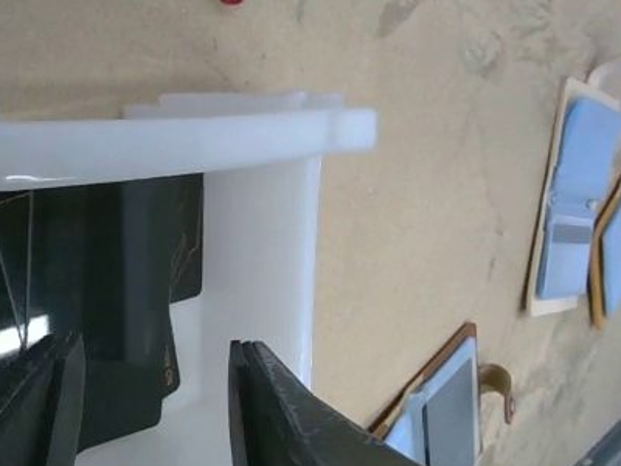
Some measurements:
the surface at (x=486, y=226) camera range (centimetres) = 42
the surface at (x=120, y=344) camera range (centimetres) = 20
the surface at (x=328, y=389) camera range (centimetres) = 32
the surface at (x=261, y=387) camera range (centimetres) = 11
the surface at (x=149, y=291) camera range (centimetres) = 21
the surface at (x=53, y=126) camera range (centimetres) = 10
